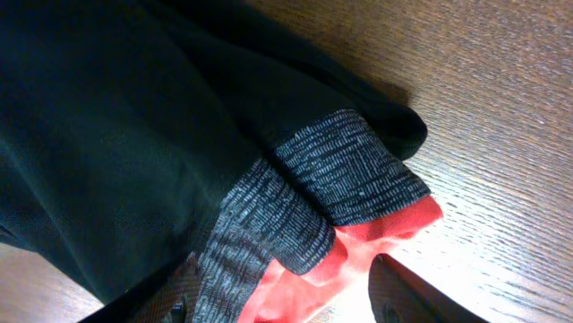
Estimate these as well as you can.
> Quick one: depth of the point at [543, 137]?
5.0 inches
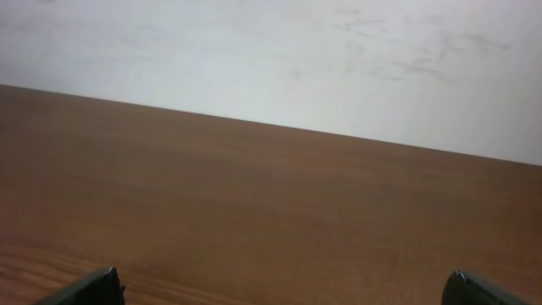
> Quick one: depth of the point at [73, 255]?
13.1 inches
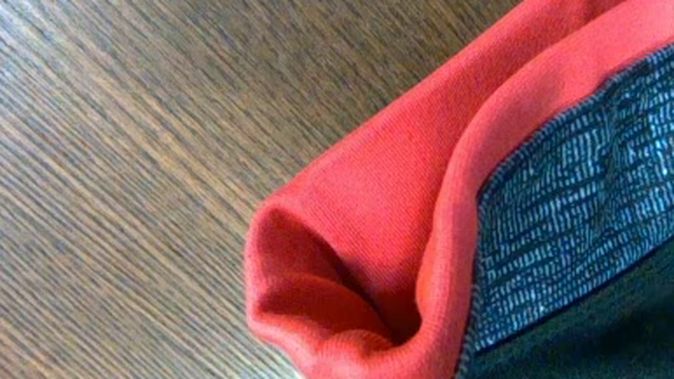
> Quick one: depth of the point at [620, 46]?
3.6 inches
